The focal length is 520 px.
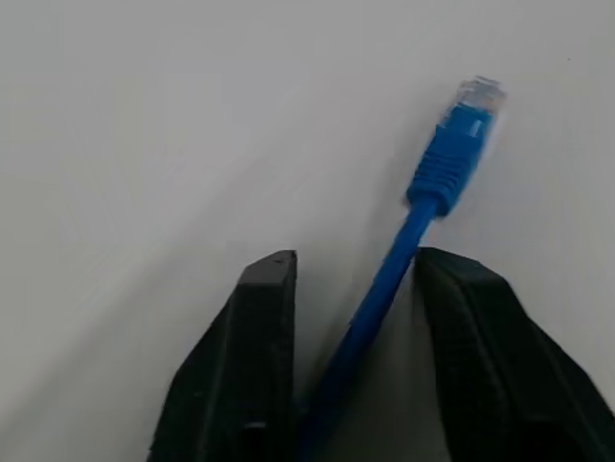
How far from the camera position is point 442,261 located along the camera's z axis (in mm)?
87

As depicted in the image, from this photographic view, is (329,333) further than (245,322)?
Yes

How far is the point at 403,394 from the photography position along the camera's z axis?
0.317 feet

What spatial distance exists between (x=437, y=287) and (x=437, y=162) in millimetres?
46

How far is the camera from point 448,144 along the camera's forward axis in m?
0.12

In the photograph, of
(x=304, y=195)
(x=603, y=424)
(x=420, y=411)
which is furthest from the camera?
(x=304, y=195)

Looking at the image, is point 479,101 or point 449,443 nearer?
point 449,443

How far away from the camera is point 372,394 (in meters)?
0.10

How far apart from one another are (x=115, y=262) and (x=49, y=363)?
26 millimetres

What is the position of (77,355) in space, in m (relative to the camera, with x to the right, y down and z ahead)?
(-0.047, 0.026, 0.106)

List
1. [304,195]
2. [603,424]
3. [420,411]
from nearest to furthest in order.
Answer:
[603,424] < [420,411] < [304,195]

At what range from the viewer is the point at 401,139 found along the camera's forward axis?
14.2 centimetres

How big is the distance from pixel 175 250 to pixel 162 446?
6.6 cm

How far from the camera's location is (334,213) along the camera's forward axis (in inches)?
4.99

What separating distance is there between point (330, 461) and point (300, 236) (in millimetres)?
52

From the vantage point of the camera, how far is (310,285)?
0.374ft

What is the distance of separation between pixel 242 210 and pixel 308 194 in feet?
0.06

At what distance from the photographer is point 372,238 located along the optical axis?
122 millimetres

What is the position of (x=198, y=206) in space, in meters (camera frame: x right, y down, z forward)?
(-0.027, -0.006, 0.129)

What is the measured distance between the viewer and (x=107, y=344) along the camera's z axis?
10.7 centimetres

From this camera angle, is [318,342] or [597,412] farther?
[318,342]

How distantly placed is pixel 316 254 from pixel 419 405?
40 mm

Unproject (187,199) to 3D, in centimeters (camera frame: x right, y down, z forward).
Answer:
(-3.0, -0.8, 13.0)
